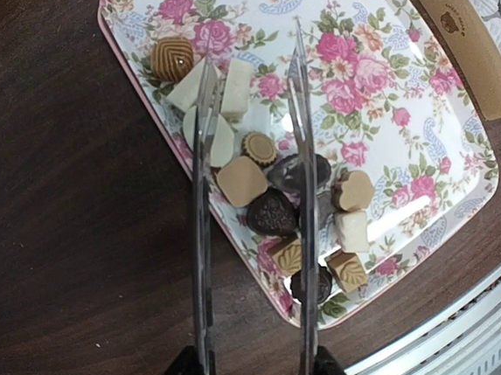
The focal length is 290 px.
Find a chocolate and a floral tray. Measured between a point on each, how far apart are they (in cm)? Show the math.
Chocolate: pixel (272, 214), depth ≈ 17.6 cm
Floral tray: pixel (396, 118), depth ≈ 19.1 cm
Offset across the image ≈ 11.6 cm
Depth offset = 19.1 − 17.6 = 1.5 cm
Straight-line distance = √(offset across the image² + depth offset²) = √(11.6² + 1.5²) = 11.7 cm
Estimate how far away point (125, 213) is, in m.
0.192
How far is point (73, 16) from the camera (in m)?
0.178
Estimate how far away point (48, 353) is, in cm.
19.5
